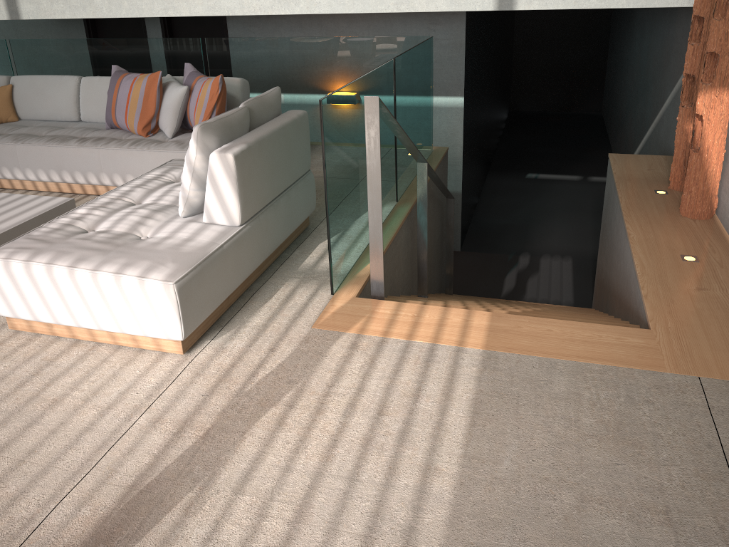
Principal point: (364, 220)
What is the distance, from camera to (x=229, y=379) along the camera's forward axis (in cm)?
253

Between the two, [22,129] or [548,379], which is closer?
[548,379]

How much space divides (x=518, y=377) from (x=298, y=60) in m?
3.97

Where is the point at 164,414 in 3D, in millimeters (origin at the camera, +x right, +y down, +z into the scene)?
(-743, 720, 2334)

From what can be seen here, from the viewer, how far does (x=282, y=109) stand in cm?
586

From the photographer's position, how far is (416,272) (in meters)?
4.64

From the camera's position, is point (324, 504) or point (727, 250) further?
point (727, 250)

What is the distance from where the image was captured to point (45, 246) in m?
2.82

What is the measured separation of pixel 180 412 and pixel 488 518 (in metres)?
1.17

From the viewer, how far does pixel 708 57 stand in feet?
12.0

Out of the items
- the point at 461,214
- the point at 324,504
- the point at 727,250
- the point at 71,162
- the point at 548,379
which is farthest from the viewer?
the point at 461,214

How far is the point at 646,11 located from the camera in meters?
7.77

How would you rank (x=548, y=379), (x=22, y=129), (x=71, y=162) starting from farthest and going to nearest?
(x=22, y=129) → (x=71, y=162) → (x=548, y=379)

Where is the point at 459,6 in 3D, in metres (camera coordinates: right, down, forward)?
(0.70, -1.57, 4.62)

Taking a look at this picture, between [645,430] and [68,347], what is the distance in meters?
2.37

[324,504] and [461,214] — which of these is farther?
[461,214]

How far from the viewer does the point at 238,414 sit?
2319 mm

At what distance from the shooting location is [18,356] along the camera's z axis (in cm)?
273

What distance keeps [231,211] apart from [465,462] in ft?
5.24

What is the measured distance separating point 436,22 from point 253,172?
12.8 feet

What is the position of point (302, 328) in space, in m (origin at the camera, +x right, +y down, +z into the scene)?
(-0.28, 0.49, 2.86)

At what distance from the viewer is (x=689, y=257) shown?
3.39 m

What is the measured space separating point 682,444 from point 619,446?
0.70 ft
